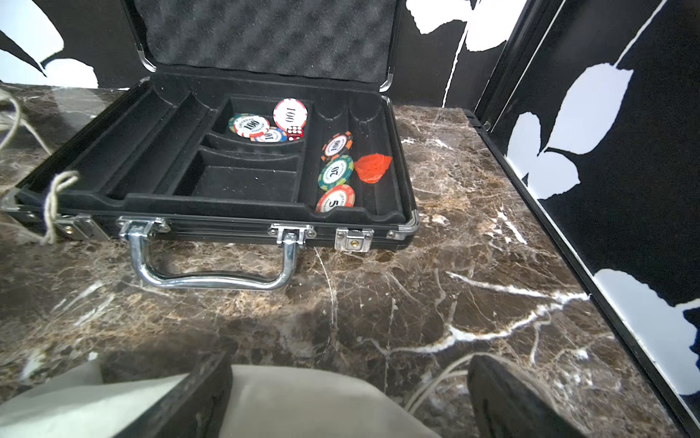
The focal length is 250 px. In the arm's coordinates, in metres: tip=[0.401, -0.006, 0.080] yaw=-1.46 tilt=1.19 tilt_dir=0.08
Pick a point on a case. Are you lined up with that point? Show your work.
Case: at (227, 227)
Spot straight below the gripper: (339, 398)
Gap right in the image ≈ -0.087 m
Gap up in the image ≈ 0.093 m
Image right, in the arm's axes = (cos(yaw), sin(yaw)) = (cos(-1.46), sin(-1.46)) = (0.111, -0.994)
Image up, in the arm's axes = (-sin(yaw), cos(yaw)) = (0.994, 0.111)
Move = gap right × image right + gap up × image up = -0.087 × (0.111, -0.994) + 0.093 × (0.994, 0.111) = (0.083, 0.097) m
Goal = tip + move = (0.401, -0.006) + (0.083, 0.097) = (0.484, 0.091) m
Distance to move = √(0.083² + 0.097²) = 0.128 m
Lined up (within 0.02 m)? 0.128 ≥ 0.02, so no
